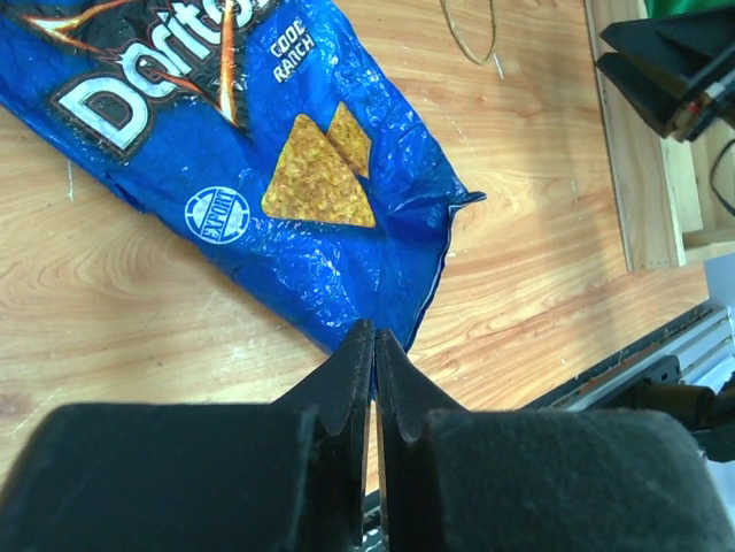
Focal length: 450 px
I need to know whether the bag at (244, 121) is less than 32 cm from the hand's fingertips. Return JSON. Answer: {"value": true}
